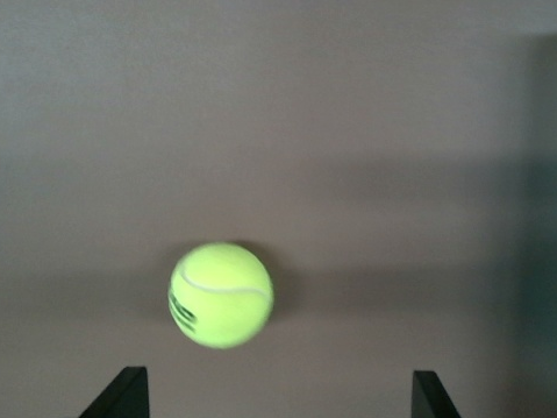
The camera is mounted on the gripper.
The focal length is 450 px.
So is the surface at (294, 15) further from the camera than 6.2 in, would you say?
Yep.
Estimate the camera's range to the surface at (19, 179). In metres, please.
The estimated depth of the surface at (19, 179) from the camera is 0.335 m.
